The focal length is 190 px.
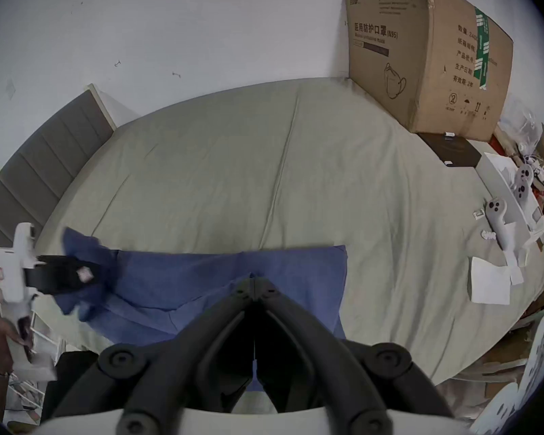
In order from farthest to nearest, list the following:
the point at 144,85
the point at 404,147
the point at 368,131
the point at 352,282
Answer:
the point at 144,85
the point at 368,131
the point at 404,147
the point at 352,282

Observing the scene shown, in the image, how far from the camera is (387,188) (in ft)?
1.14

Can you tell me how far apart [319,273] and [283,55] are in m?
0.99

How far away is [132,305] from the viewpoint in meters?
0.25

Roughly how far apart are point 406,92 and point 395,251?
504mm

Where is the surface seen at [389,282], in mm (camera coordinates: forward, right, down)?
(249, 177, 100)

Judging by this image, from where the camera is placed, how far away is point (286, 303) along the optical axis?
8.4cm

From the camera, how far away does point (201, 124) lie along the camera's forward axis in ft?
2.00

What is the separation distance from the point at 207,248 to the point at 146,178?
1.106ft

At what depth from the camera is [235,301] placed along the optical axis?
86mm

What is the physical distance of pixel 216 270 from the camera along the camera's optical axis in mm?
282

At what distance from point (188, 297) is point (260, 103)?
685 mm

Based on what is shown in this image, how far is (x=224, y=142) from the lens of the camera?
0.51 meters

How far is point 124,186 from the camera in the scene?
46.2 centimetres

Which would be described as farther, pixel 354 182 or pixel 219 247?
pixel 354 182

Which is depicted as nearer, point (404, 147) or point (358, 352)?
point (358, 352)

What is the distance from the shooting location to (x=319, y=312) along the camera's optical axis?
0.23 meters

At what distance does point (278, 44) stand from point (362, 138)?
691 millimetres

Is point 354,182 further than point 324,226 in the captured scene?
Yes

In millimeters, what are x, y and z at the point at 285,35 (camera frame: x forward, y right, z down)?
(638, 90, -854)

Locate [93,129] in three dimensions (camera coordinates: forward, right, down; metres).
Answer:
(0.712, -1.051, -0.507)

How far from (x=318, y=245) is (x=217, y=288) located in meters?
0.17

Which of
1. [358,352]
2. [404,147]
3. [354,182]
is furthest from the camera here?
[404,147]
